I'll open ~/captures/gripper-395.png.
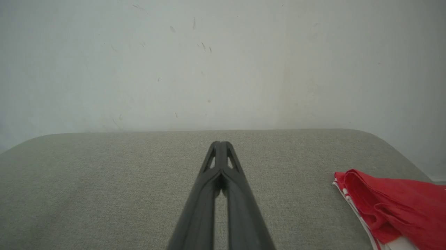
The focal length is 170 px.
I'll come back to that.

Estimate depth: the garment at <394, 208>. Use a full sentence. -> The garment at <394, 208> appears at a camera distance of 6.7 inches.
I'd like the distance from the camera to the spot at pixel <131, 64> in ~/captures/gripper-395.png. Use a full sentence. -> From where the picture was taken, the spot at pixel <131, 64> in ~/captures/gripper-395.png is about 20.9 inches away.
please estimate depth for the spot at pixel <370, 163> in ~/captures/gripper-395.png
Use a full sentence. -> In camera coordinates, the spot at pixel <370, 163> in ~/captures/gripper-395.png has a depth of 12.1 inches.
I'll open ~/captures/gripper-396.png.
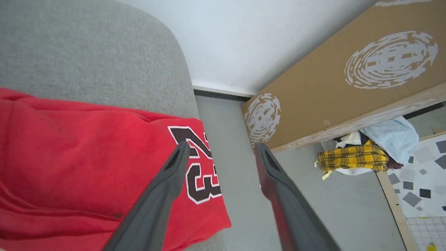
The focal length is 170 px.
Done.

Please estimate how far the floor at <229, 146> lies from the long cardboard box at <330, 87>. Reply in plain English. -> Straight-line distance, the floor at <229, 146> to the long cardboard box at <330, 87>: 16.6 inches.
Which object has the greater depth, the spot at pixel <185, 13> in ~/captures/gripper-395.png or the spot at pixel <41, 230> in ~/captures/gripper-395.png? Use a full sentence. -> Comparing the spot at pixel <41, 230> in ~/captures/gripper-395.png and the spot at pixel <185, 13> in ~/captures/gripper-395.png, the more distant object is the spot at pixel <185, 13> in ~/captures/gripper-395.png.
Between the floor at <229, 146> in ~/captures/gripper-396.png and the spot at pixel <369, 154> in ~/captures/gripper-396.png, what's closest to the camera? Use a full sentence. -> Depth-wise, of the floor at <229, 146> in ~/captures/gripper-396.png and the spot at pixel <369, 154> in ~/captures/gripper-396.png, the nearer is the floor at <229, 146> in ~/captures/gripper-396.png.
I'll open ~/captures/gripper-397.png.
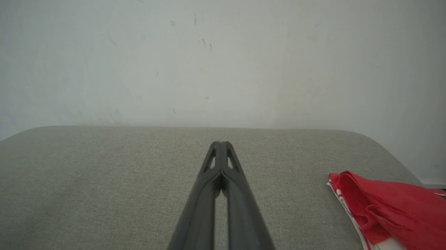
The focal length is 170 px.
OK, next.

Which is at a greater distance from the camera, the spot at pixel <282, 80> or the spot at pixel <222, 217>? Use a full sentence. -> Between the spot at pixel <282, 80> and the spot at pixel <222, 217>, the greater distance from the camera belongs to the spot at pixel <282, 80>.
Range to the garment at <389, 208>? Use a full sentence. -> The photo places the garment at <389, 208> at a depth of 7.0 inches.
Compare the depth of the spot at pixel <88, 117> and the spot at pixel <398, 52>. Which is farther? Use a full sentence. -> Of the spot at pixel <88, 117> and the spot at pixel <398, 52>, the one farther from the camera is the spot at pixel <88, 117>.
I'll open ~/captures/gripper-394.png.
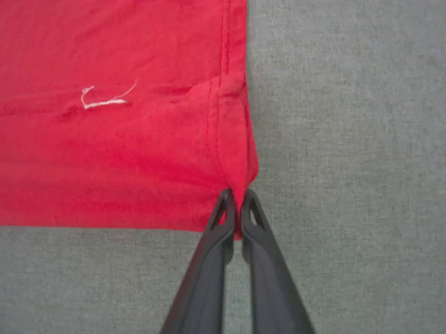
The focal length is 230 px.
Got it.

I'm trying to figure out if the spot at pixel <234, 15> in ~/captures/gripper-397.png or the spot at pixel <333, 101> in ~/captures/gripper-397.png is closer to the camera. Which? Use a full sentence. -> Between the spot at pixel <234, 15> in ~/captures/gripper-397.png and the spot at pixel <333, 101> in ~/captures/gripper-397.png, the lens is nearest to the spot at pixel <234, 15> in ~/captures/gripper-397.png.
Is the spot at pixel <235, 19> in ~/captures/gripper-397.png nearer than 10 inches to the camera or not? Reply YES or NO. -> NO
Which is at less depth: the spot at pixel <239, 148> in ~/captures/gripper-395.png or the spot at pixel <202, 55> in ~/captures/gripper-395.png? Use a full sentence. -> The nearer to the camera, of the spot at pixel <239, 148> in ~/captures/gripper-395.png and the spot at pixel <202, 55> in ~/captures/gripper-395.png, is the spot at pixel <239, 148> in ~/captures/gripper-395.png.
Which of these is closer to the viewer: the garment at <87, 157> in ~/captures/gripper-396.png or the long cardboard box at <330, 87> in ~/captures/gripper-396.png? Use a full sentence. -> Of the two, the garment at <87, 157> in ~/captures/gripper-396.png and the long cardboard box at <330, 87> in ~/captures/gripper-396.png, the one nearest the camera is the garment.
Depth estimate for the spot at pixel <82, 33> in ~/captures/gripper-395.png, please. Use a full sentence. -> Seen from the camera, the spot at pixel <82, 33> in ~/captures/gripper-395.png lies at a depth of 19.8 inches.
